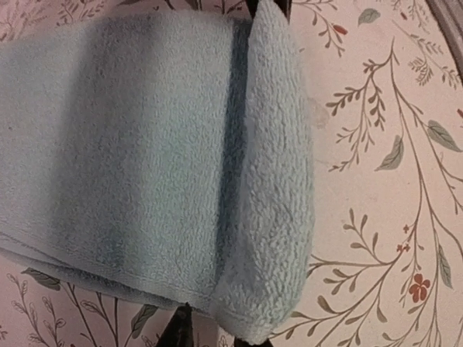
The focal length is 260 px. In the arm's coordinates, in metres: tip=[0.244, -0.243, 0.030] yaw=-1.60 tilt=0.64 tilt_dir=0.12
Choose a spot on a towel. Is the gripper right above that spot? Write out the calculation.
Towel: pixel (140, 147)
Where the gripper would land: (214, 316)
Gap right in the image ≈ -0.037 m
Gap up in the image ≈ 0.074 m
Image right, in the arm's axes = (cos(yaw), sin(yaw)) = (cos(-1.60), sin(-1.60)) = (-0.029, -1.000)
Image up, in the arm's axes = (-sin(yaw), cos(yaw)) = (1.000, -0.029)
Move = gap right * image right + gap up * image up = -0.037 * (-0.029, -1.000) + 0.074 * (1.000, -0.029) = (0.075, 0.035) m
Target = tip + move = (0.244, -0.243) + (0.075, 0.035) = (0.319, -0.208) m
Length of the move = sqrt(0.075^2 + 0.035^2) = 0.083 m
Lined up (within 0.02 m)? 0.083 >= 0.02, so no
